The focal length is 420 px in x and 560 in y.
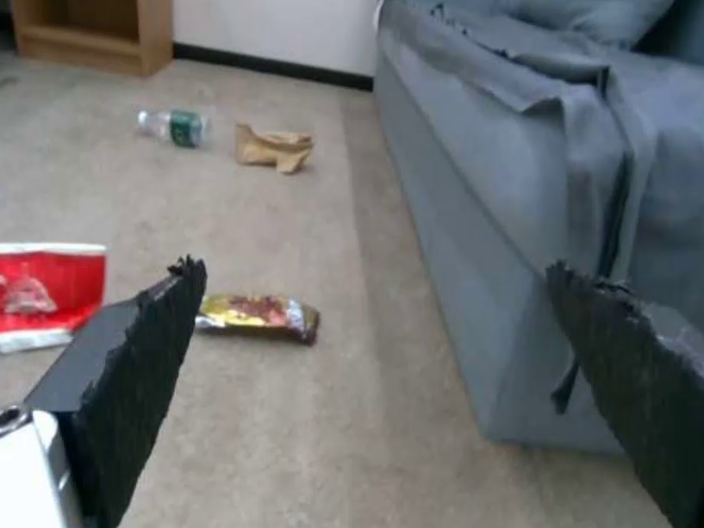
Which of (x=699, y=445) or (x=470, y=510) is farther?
(x=470, y=510)

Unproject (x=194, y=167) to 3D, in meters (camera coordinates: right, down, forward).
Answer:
(-0.355, -0.163, 0.939)

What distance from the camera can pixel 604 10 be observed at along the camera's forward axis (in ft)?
3.323

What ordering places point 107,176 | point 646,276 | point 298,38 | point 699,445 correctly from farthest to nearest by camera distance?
point 298,38, point 107,176, point 646,276, point 699,445

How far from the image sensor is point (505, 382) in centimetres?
46.3

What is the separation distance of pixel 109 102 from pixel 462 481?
3.935 ft

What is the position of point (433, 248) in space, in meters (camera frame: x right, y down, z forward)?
(0.141, -0.020, 0.729)

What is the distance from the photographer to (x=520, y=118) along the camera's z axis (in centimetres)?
43.0

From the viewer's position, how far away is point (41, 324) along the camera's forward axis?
19.23 inches

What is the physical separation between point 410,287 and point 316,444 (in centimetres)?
32.1

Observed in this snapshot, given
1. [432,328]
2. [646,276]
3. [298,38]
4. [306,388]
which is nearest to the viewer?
[646,276]

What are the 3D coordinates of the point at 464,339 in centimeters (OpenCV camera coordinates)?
(15.3, 7.7, 56.8)

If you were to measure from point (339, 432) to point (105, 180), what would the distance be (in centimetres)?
65.6

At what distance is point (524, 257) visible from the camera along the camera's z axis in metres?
0.416

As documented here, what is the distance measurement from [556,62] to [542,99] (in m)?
0.076

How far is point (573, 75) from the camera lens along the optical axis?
40.9cm

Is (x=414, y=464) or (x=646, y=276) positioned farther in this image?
(x=414, y=464)

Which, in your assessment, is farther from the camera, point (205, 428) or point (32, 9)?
point (32, 9)

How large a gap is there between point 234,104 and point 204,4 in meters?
0.518

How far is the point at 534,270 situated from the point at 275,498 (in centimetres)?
30.1

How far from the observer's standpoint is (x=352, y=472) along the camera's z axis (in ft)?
1.438

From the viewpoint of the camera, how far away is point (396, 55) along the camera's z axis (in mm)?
1076

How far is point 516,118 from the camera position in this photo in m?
0.436
